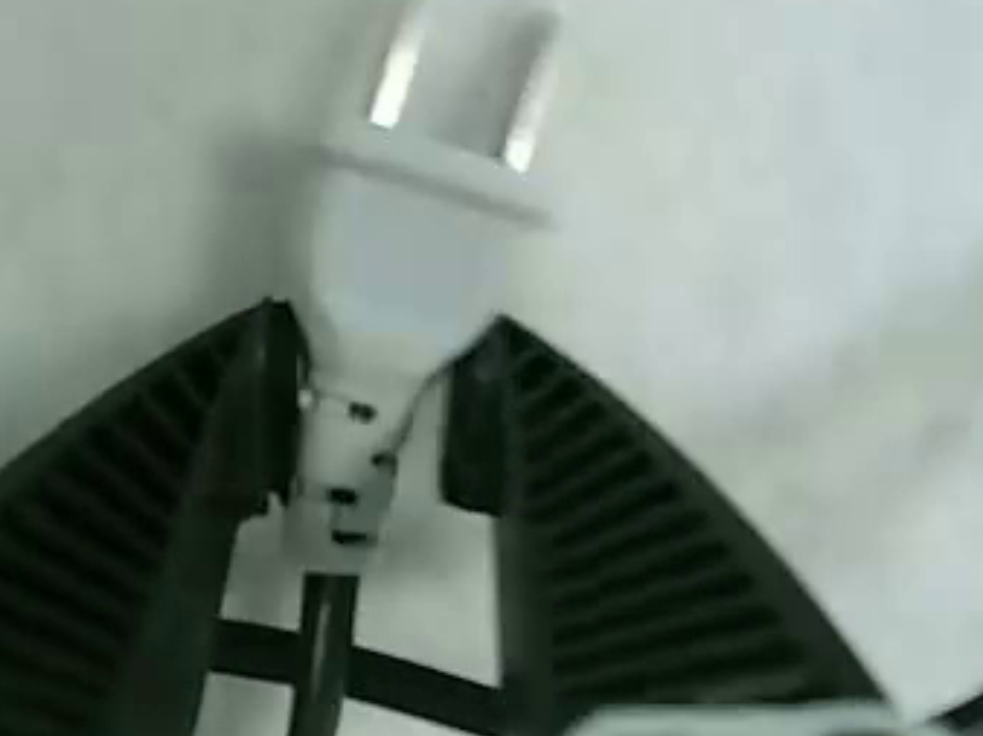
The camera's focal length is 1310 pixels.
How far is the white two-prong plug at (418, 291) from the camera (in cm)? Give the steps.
True size ≈ 1.9 cm
Edges: (299, 268), (499, 308)
Size in the image = √((499 - 299)² + (308 - 268)²) = 204 px
Depth = focal length · true size / size in the image = 1310 · 1.9 / 204 = 12.2 cm
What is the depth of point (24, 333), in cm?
13.0
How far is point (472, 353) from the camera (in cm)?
12.1
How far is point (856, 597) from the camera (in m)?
0.129
